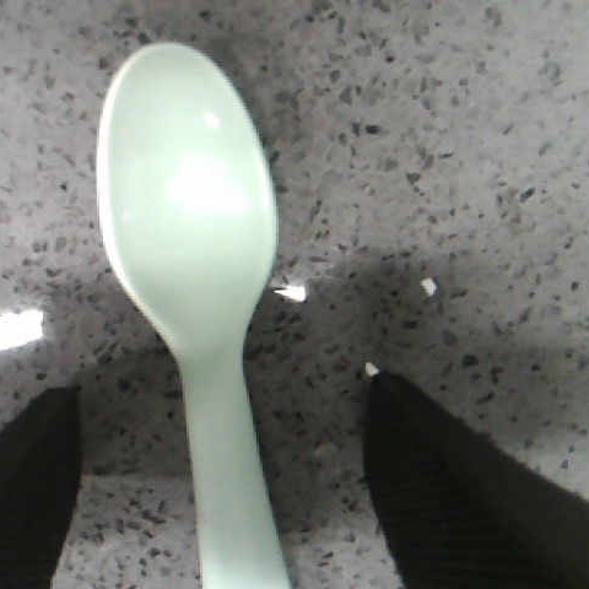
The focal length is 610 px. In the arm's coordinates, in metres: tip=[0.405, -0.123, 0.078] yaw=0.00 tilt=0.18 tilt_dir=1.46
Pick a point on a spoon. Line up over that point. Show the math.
Spoon: pixel (188, 209)
Spot straight below the gripper: (222, 419)
Offset right in the picture ≈ -0.007 m
Offset up in the picture ≈ 0.042 m
Picture right, in the arm's axes = (cos(yaw), sin(yaw)) = (cos(0.00), sin(0.00)) = (1.000, 0.000)
Picture up, in the arm's axes = (-sin(yaw), cos(yaw)) = (0.000, 1.000)
Move = offset right × picture right + offset up × picture up = -0.007 × (1.000, 0.000) + 0.042 × (0.000, 1.000) = (-0.007, 0.042) m
New position = tip + move = (0.405, -0.123) + (-0.007, 0.042) = (0.398, -0.081) m
Distance to move = √((-0.007)² + 0.042²) = 0.043 m
Lined up to begin with (within 0.02 m)? 0.043 ≥ 0.02, so no
